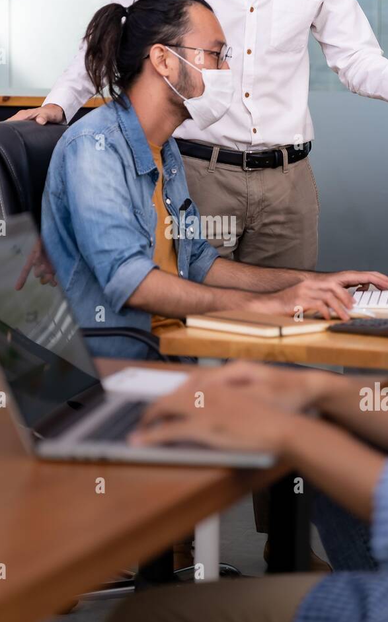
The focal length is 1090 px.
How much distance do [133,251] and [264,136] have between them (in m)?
0.99

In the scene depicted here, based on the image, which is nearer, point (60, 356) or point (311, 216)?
point (60, 356)

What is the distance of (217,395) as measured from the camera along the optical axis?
3.77 ft

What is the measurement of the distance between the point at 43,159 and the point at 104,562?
1.45 meters

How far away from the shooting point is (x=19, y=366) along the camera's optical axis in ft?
4.17

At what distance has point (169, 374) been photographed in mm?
1432

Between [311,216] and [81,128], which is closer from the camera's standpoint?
[81,128]

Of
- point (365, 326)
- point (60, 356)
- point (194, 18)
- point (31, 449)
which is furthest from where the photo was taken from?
point (194, 18)

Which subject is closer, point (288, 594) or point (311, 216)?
point (288, 594)

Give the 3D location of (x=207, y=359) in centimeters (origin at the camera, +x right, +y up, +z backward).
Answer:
(3, -10, -231)

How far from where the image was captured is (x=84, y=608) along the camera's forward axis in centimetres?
264

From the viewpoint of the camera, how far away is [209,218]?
9.49 feet

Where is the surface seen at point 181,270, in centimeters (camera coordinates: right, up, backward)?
(-3, 9, -235)

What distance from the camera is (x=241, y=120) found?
288 centimetres

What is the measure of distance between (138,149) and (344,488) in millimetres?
1248

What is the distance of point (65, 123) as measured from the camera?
105 inches

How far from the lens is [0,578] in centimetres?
87

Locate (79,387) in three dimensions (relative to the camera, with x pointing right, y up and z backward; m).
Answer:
(-0.15, -0.10, -1.39)

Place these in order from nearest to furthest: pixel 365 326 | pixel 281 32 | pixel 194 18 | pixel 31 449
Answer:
pixel 31 449 → pixel 365 326 → pixel 194 18 → pixel 281 32

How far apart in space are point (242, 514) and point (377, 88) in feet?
4.11

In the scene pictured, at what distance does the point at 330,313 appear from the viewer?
77.3 inches

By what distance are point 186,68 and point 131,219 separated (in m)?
0.40

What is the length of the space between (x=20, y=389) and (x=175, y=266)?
3.78 ft
